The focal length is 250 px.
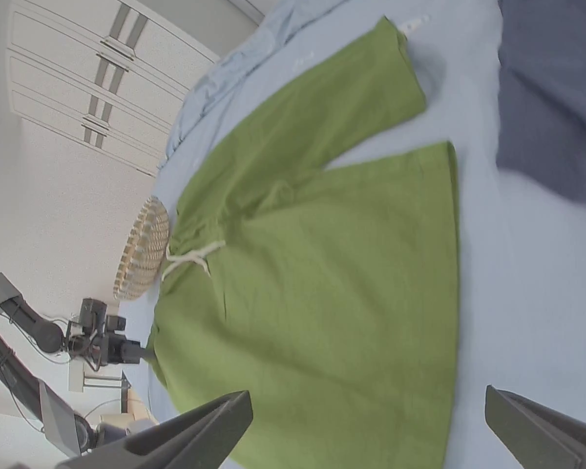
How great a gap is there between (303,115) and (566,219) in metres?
0.239

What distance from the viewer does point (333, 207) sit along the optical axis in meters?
0.199

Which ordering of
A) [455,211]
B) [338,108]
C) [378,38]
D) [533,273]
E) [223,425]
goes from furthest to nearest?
[378,38] → [338,108] → [455,211] → [533,273] → [223,425]

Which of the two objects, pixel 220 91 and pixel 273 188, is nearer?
pixel 273 188

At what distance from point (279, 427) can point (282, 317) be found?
8.7 cm

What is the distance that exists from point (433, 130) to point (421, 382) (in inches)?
7.00

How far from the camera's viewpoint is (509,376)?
0.262 ft

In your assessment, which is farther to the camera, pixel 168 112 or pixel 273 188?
pixel 168 112

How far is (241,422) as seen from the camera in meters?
0.079

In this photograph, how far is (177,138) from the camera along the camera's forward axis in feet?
3.661

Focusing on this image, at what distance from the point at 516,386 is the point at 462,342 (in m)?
0.037

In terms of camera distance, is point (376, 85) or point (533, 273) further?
point (376, 85)

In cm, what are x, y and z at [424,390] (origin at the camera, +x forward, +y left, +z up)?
(10.4, -6.5, -8.1)

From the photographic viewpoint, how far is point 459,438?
0.278 feet

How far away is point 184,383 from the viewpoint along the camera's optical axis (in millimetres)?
264

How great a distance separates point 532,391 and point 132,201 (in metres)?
3.676

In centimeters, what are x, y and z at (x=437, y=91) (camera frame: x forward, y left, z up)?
(18.1, -11.5, 12.8)

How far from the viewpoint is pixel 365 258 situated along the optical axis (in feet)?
0.541

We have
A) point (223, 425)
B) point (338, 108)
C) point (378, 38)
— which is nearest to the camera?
point (223, 425)

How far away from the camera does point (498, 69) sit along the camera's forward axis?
14.3cm

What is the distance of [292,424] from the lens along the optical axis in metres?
0.151

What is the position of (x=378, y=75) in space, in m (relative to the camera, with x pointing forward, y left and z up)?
(0.192, -0.065, 0.138)

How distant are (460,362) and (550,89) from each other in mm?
177
